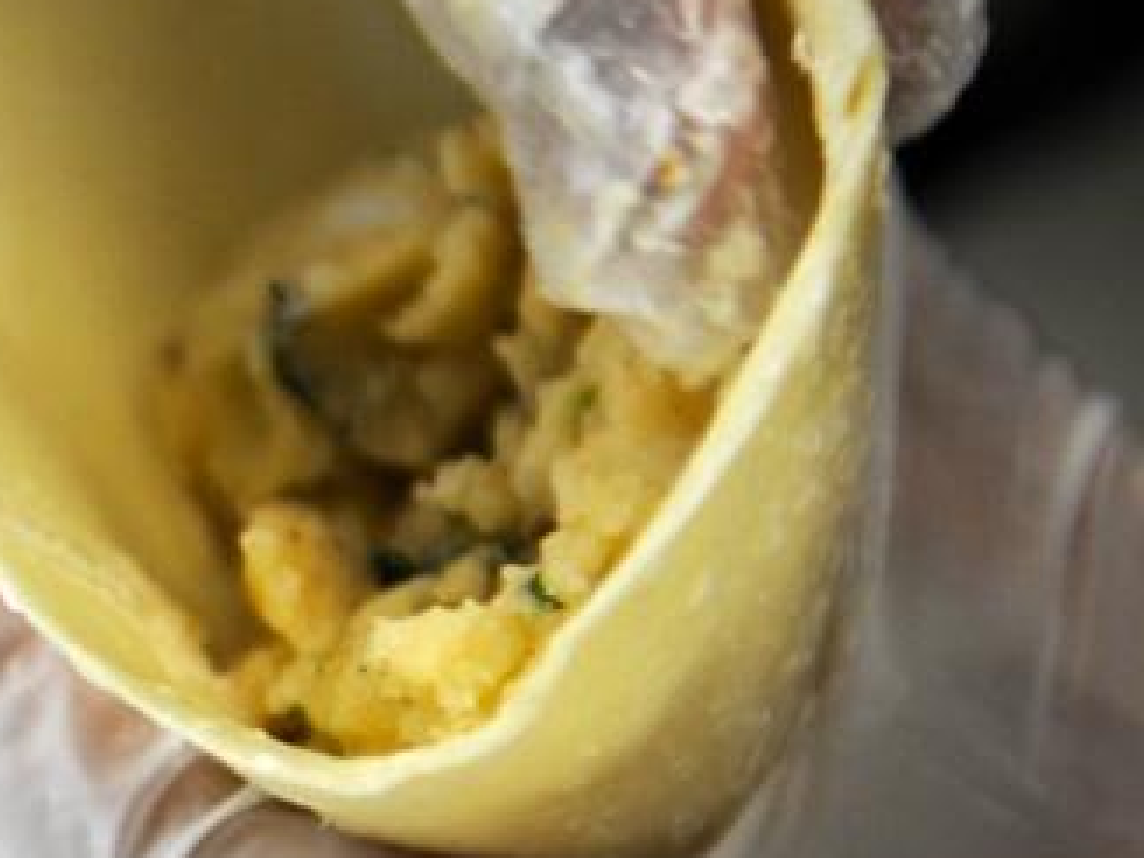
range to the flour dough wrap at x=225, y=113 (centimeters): 31
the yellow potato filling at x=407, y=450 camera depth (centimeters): 30
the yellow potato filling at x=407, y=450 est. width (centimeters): 4
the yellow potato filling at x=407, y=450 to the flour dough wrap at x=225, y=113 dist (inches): 1
